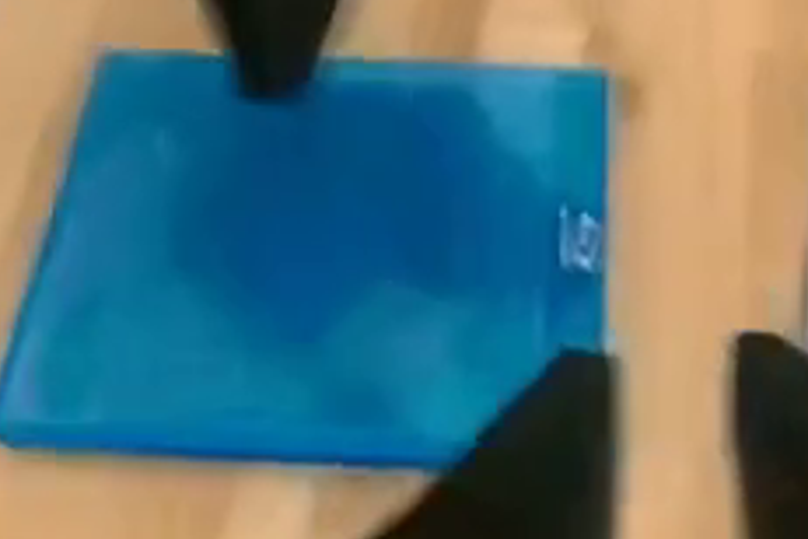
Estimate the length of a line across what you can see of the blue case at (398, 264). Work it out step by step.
True span: about 17.0 cm
Edge pixels: (43, 249), (602, 273)
Span in the image = sqrt((602 - 43)^2 + (273 - 249)^2) = 560 px
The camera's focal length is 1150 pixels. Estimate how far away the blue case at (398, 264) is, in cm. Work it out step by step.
Distance = focal length * true span / span in the image = 1150 * 17.0 / 560 = 34.9 cm
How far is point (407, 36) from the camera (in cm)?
40.1
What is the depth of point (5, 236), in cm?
36.0
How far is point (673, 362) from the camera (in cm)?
33.4
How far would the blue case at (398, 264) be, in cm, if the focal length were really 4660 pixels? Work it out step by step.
Distance = focal length * true span / span in the image = 4660 * 17.0 / 560 = 141.5 cm
